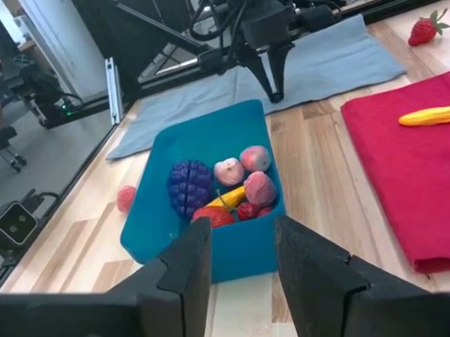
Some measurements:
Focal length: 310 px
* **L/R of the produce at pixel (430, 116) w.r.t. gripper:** right
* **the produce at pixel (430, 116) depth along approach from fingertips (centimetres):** 20.1
